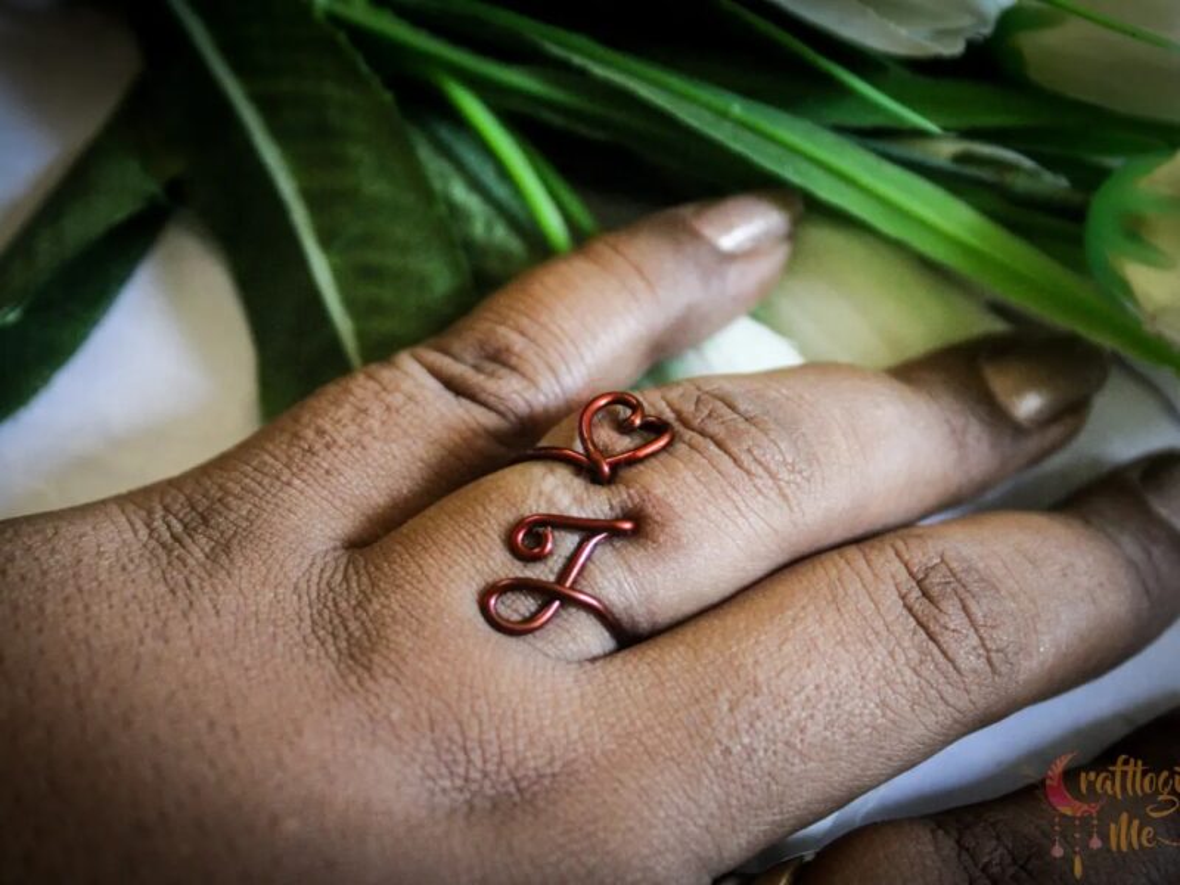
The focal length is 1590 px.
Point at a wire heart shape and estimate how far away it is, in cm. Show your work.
Position in the image: (595, 450)
Edge pixels: (521, 459), (665, 421)
Apparent span = sqrt((665 - 521)^2 + (459 - 421)^2) = 149 px
Actual span ≈ 1.3 cm
Distance from the camera = focal length * actual span / apparent span = 1590 * 1.3 / 149 = 13.9 cm
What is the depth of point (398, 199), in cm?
16.1
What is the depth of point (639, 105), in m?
0.160
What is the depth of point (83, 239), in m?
0.161
